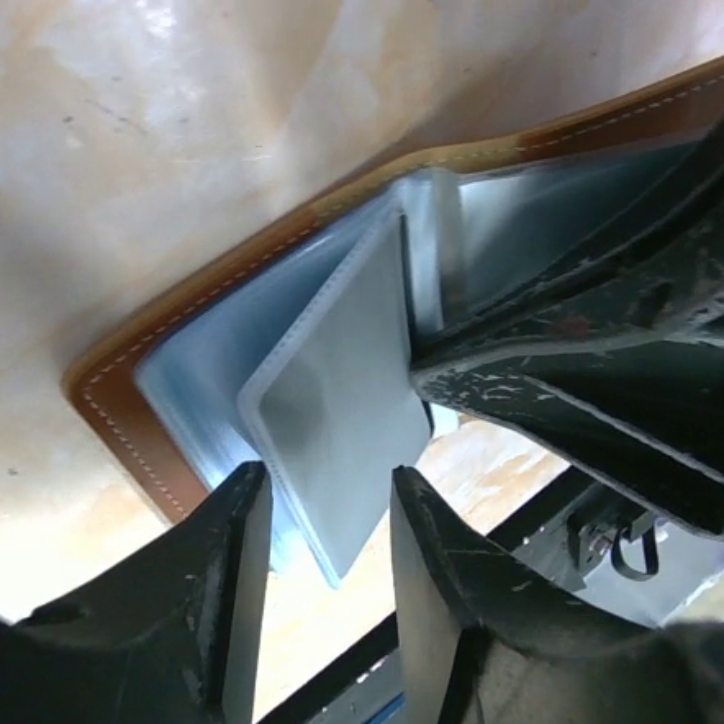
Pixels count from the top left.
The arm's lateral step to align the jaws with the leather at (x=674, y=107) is 6.7 cm right.
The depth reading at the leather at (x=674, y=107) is 13.5 cm.
